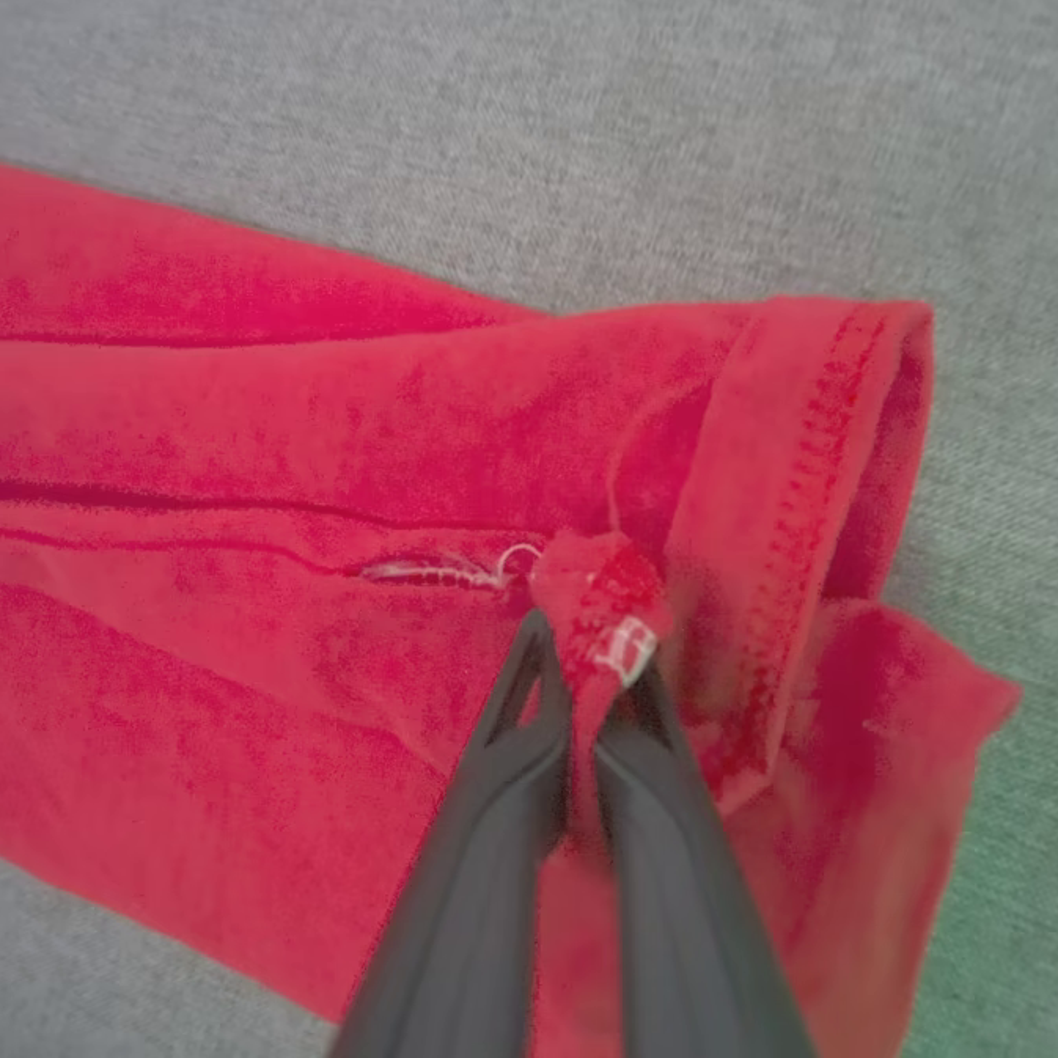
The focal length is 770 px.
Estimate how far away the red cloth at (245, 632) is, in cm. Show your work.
True size ≈ 12.3 cm
Edges: (190, 943), (314, 247)
Size in pixels = sqrt((314 - 190)^2 + (943 - 247)^2) = 707 px
Distance from the camera = focal length * true size / size in pixels = 770 * 12.3 / 707 = 13.4 cm
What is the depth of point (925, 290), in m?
0.125
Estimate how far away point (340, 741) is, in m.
0.128
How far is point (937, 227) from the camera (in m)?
0.126
